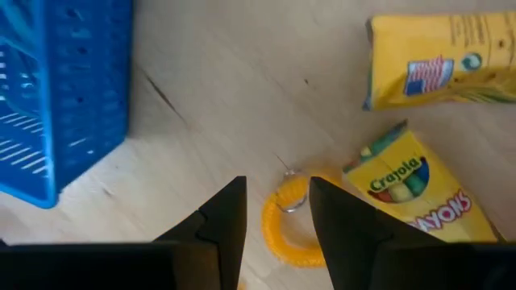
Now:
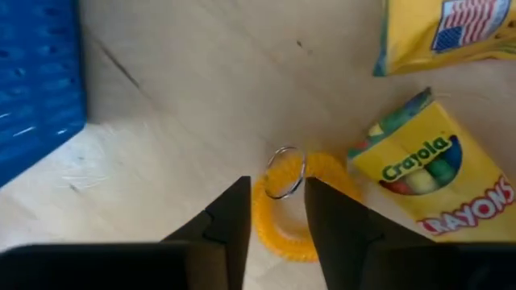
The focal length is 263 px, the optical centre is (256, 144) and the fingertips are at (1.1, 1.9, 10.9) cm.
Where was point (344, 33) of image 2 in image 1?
[341, 74]
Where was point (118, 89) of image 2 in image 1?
[156, 110]
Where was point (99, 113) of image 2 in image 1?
[138, 130]
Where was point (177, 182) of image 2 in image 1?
[200, 191]
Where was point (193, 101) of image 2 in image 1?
[219, 124]
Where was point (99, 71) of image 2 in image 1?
[142, 95]
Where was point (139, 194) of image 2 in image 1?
[165, 200]
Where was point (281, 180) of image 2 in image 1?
[290, 196]
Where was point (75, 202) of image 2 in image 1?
[108, 206]
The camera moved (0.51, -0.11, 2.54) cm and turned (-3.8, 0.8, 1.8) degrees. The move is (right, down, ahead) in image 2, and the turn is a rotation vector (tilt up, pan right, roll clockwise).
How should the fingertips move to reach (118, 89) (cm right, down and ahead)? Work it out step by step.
Same point in image 1: (156, 110)
Lens distortion: small
Corrected for the turn = (156, 110) rotated by (3.8, -0.8, -1.8) degrees = (149, 95)
Parallax in x = 149 - 118 = 31 px
Pixels from centre = 149 - 256 = -107 px
Depth = (focal length * move right - pixels from centre * move ahead) / parallax = (263 * 0.51 - (-107) * 2.54) / 31 = (134.13 - (-271.78)) / 31 = 405.91 / 31 = 13.1 cm
Right of the camera = (x - centre x) * depth / focal length = (118 - 256) * 13.1 / 263 = -6.9 cm
Down from the camera = (y - centre y) * depth / focal length = (89 - 144) * 13.1 / 263 = -2.7 cm
Offset = (right, down, depth) - fingertips = (-6.9, -2.7, 13.1) - (1.1, 1.9, 10.9) = (-8.0, -4.6, 2.2) cm
Between the fingers? no
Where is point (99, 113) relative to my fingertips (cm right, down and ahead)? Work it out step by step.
Same point in image 1: (138, 130)
Lens distortion: small
Corrected for the turn = (138, 130) rotated by (3.8, -0.8, -1.8) degrees = (132, 116)
Parallax in x = 132 - 99 = 33 px
Pixels from centre = 132 - 256 = -124 px
Depth = (focal length * move right - pixels from centre * move ahead) / parallax = (263 * 0.51 - (-124) * 2.54) / 33 = (134.13 - (-314.96)) / 33 = 449.09 / 33 = 13.6 cm
Right of the camera = (x - centre x) * depth / focal length = (99 - 256) * 13.6 / 263 = -8.1 cm
Down from the camera = (y - centre y) * depth / focal length = (113 - 144) * 13.6 / 263 = -1.6 cm
Offset = (right, down, depth) - fingertips = (-8.1, -1.6, 13.6) - (1.1, 1.9, 10.9) = (-9.2, -3.5, 2.7) cm
Between the fingers? no
